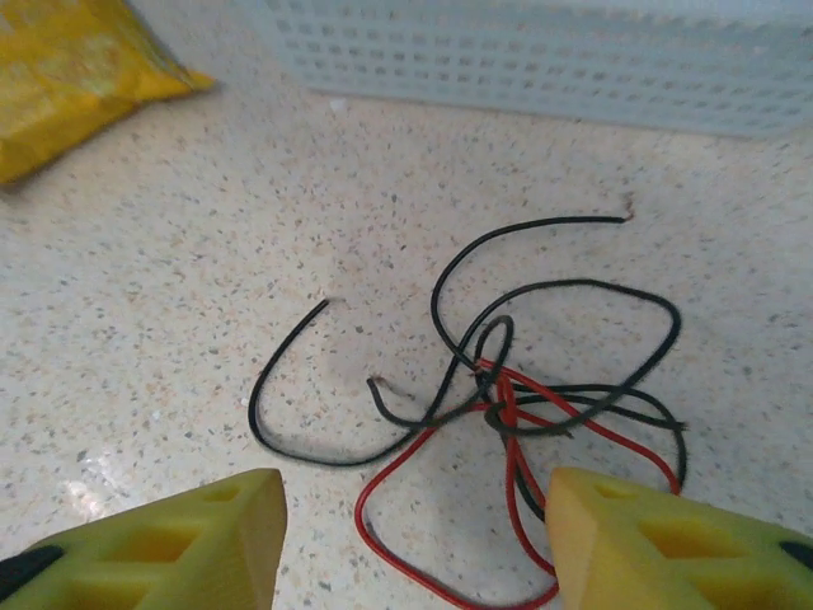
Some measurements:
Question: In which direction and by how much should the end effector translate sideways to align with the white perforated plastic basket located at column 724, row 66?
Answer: 5.1 inches to the right

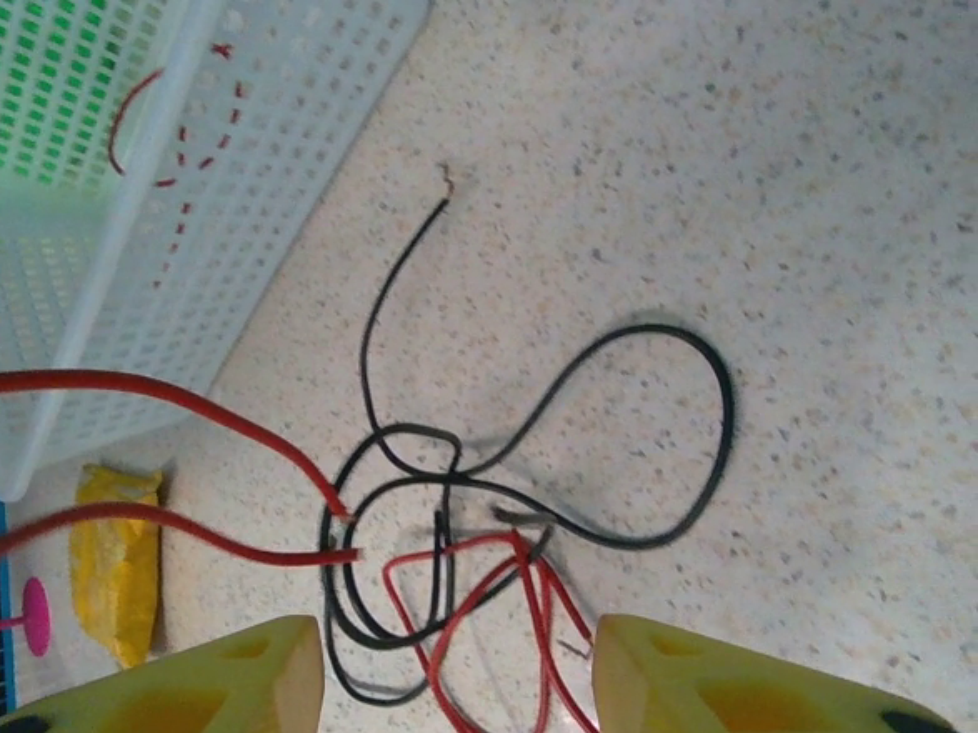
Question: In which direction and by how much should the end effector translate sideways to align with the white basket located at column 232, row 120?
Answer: 3.1 inches to the left

